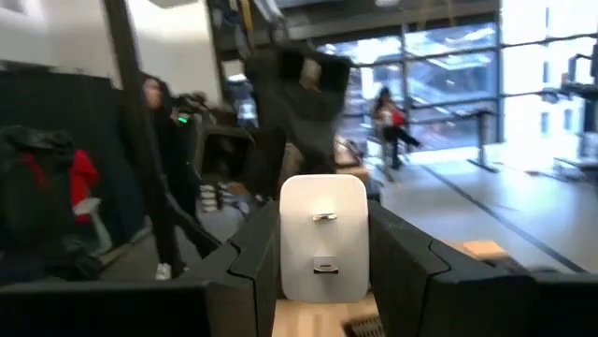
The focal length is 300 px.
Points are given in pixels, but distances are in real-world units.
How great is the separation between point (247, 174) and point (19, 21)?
3827 mm

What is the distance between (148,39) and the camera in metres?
3.291

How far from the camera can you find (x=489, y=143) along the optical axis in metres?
4.119

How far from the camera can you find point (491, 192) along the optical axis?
2.995m

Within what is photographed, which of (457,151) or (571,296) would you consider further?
(457,151)

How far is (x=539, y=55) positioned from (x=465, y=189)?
2.230m

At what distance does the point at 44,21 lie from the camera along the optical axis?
303.8cm

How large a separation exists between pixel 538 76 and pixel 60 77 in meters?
5.349

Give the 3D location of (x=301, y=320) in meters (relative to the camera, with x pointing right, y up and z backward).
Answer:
(0.008, -0.298, -0.585)

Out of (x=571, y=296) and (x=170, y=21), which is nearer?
(x=571, y=296)

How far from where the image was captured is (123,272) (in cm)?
251.2

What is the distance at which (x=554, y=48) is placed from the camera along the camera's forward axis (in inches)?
149.66

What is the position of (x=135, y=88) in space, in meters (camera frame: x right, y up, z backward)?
(-0.314, 0.150, -0.591)

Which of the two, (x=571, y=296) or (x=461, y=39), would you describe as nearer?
(x=571, y=296)

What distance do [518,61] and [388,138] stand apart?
1.928m

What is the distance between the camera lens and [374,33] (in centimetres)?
397.3

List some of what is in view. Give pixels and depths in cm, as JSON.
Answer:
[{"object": "white charger block", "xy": [323, 237], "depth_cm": 9.5}]

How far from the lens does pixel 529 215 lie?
2449 millimetres
